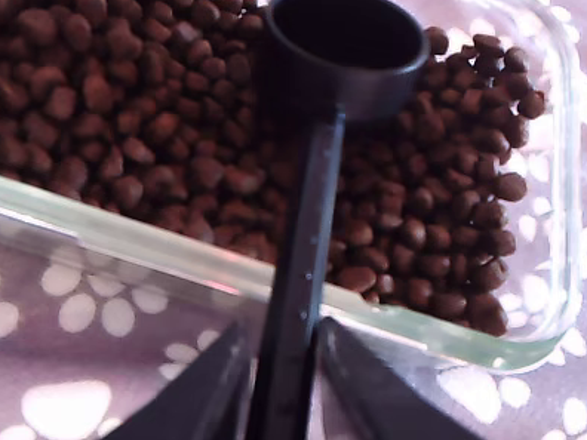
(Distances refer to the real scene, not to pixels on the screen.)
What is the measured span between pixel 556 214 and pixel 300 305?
94 mm

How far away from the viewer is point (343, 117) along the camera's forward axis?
17.1cm

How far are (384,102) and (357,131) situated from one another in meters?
0.020

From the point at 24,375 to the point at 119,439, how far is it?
0.304 ft

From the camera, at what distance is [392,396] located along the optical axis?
0.099 metres

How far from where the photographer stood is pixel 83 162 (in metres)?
0.164

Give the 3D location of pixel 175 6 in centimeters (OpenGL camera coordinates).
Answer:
(-3.5, 6.4, -19.8)

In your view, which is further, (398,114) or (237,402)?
(398,114)

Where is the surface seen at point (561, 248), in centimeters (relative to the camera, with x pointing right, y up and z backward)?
(7.0, -0.7, -18.1)

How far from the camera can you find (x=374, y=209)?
0.619 feet

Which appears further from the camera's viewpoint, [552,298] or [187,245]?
[552,298]

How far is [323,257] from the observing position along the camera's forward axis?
5.35 inches

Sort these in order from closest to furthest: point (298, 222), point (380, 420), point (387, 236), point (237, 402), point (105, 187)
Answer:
point (380, 420) → point (237, 402) → point (298, 222) → point (105, 187) → point (387, 236)

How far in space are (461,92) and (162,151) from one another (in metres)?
0.096

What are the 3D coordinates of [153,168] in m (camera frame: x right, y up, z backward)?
(-0.036, 0.013, -0.172)

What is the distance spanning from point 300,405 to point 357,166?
0.312 feet

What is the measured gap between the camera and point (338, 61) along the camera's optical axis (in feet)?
0.646

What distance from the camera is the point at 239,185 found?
7.17 inches

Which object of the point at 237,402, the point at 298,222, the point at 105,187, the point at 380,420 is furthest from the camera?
the point at 105,187

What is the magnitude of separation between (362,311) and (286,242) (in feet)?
0.104

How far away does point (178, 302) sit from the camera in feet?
0.661

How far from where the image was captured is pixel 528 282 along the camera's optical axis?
0.807 feet

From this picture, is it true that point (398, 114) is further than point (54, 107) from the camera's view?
Yes
